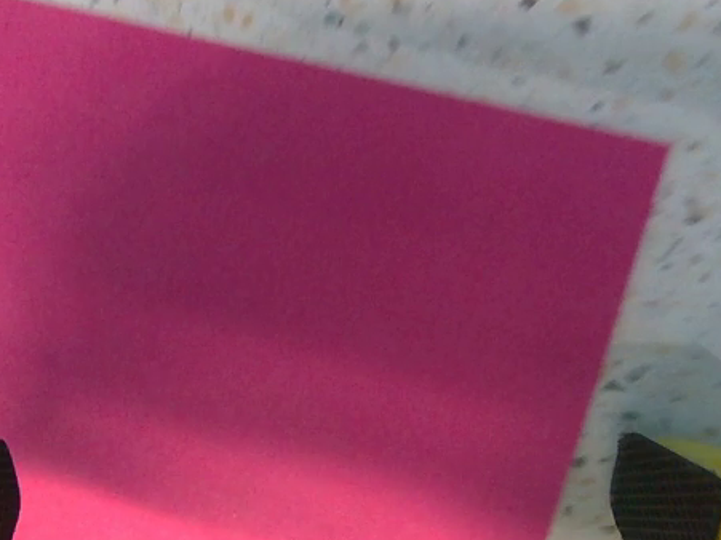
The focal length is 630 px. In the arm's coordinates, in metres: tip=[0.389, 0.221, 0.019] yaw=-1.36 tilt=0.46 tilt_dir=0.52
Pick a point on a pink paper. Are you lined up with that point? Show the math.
Pink paper: at (277, 312)
Going straight down, the gripper lands at: (323, 447)
Gap right in the image ~ -0.008 m
Gap up in the image ~ 0.022 m
Image right, in the arm's axes = (cos(yaw), sin(yaw)) = (cos(-1.36), sin(-1.36)) = (0.209, -0.978)
Image up, in the arm's axes = (-sin(yaw), cos(yaw)) = (0.978, 0.209)
Move = gap right * image right + gap up * image up = -0.008 * (0.209, -0.978) + 0.022 * (0.978, 0.209) = (0.020, 0.012) m
Goal = tip + move = (0.389, 0.221) + (0.020, 0.012) = (0.409, 0.233) m
Distance to move = sqrt(0.020**2 + 0.012**2) = 0.023 m
Lined up (within 0.02 m)? 0.023 >= 0.02, so no
